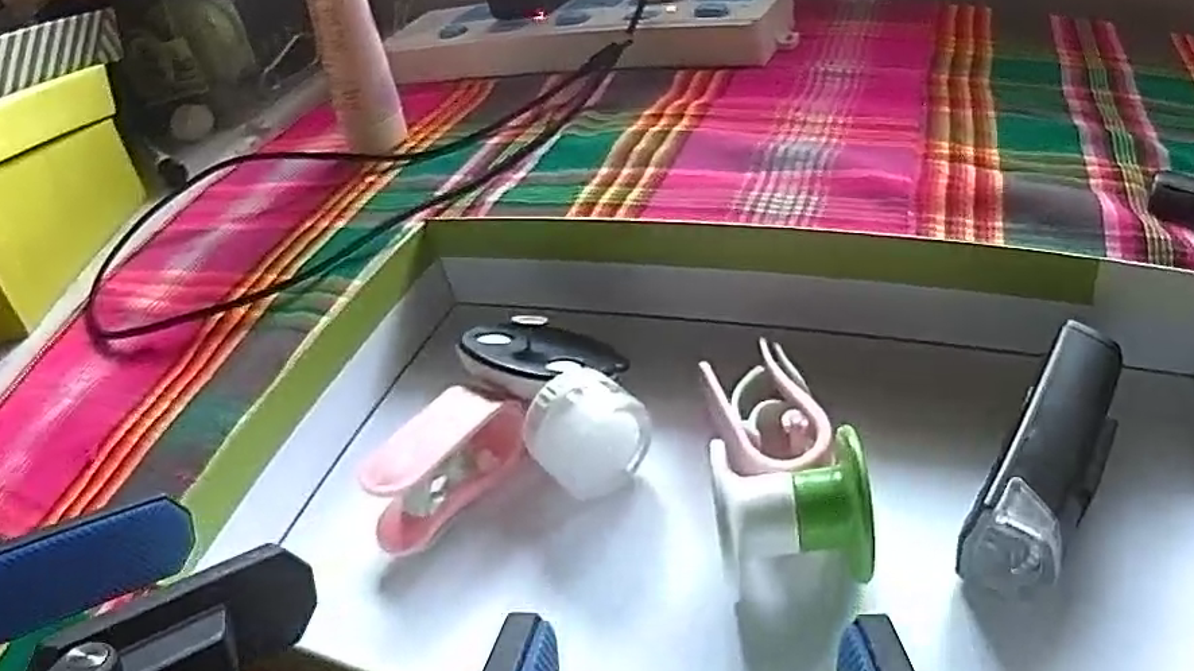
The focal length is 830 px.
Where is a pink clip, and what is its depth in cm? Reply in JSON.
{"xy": [460, 445], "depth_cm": 19.3}
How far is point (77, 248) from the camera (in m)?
0.375
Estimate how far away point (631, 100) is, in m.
0.382
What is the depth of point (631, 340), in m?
0.244
